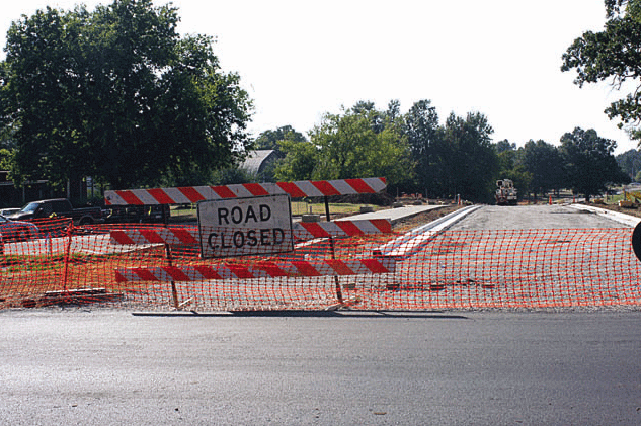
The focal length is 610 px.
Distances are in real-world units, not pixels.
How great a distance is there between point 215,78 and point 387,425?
45325 mm

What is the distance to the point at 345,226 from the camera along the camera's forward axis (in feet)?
27.4

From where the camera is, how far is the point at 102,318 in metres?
8.10

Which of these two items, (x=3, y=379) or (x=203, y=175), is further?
(x=203, y=175)

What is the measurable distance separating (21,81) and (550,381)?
4184 centimetres

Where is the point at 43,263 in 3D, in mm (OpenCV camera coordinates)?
(-6909, 1261, 15131)

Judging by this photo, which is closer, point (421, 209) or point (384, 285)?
point (384, 285)

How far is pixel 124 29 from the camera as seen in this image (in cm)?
4157

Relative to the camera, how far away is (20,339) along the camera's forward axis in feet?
22.9

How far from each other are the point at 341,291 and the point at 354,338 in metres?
3.00

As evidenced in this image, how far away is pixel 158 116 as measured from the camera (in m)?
40.4

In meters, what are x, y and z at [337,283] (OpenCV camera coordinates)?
(0.25, 1.04, 9.03)

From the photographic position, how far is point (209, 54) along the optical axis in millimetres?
47850

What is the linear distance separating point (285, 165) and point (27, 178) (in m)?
27.7

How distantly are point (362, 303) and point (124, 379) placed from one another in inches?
168

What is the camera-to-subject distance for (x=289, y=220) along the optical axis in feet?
28.4

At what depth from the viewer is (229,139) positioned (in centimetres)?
4722

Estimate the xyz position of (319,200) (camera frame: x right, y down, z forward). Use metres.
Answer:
(-0.11, -1.24, 62.57)

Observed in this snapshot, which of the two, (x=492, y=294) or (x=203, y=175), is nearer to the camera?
(x=492, y=294)

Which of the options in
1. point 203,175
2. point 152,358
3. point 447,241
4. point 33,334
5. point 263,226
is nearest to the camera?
point 152,358

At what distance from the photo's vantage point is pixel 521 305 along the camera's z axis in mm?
8500

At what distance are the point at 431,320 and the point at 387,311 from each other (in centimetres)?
85

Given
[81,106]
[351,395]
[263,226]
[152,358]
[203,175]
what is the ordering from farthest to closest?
[203,175], [81,106], [263,226], [152,358], [351,395]
